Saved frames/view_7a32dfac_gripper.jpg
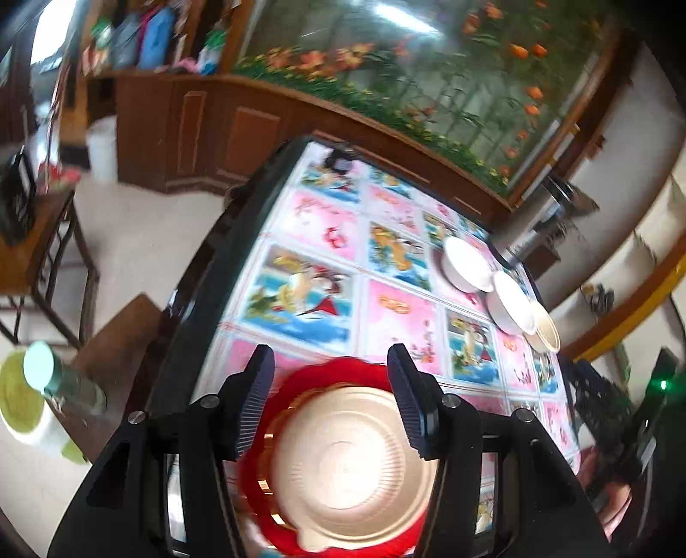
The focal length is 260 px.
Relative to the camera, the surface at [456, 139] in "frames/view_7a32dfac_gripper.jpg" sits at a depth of 119 centimeters.
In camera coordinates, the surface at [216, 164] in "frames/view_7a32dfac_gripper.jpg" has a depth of 130 centimeters.
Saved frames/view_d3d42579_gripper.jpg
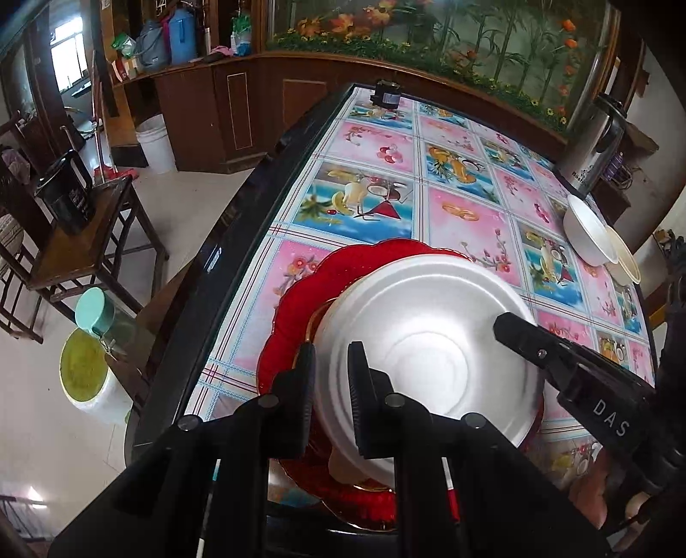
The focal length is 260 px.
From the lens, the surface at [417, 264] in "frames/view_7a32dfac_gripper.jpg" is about 45 centimeters away.
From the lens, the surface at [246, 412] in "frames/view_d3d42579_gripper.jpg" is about 7 centimeters away.
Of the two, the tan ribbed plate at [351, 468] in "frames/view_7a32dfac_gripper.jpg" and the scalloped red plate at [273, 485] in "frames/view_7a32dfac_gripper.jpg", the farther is the tan ribbed plate.
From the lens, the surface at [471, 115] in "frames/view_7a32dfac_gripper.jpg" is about 106 centimeters away.
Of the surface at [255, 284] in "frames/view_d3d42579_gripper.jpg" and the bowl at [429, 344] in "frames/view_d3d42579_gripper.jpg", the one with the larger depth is the surface at [255, 284] in "frames/view_d3d42579_gripper.jpg".
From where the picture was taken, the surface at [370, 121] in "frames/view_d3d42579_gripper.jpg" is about 42 centimeters away.
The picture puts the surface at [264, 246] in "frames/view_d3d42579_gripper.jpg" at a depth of 24 centimeters.
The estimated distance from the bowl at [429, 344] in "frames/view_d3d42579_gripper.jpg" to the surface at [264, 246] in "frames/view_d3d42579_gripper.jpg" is 17 centimeters.
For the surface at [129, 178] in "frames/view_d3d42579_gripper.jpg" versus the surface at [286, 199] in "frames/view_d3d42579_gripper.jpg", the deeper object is the surface at [129, 178] in "frames/view_d3d42579_gripper.jpg".
